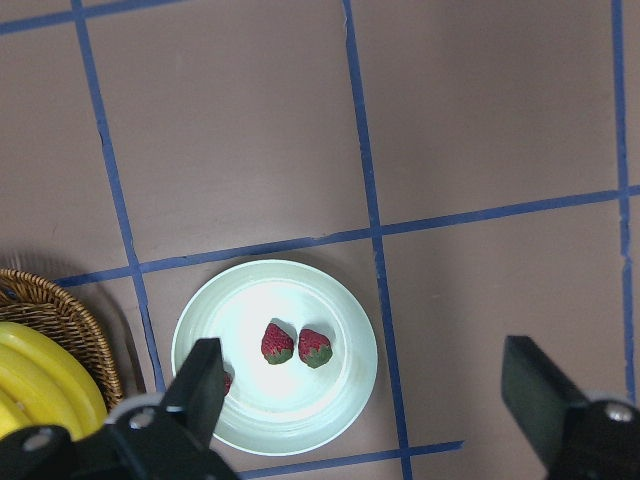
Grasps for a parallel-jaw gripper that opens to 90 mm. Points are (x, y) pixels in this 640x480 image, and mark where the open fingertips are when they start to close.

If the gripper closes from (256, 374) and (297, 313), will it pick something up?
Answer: Yes

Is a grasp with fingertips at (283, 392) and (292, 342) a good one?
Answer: No

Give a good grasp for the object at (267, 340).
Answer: [[260, 356], [294, 331]]

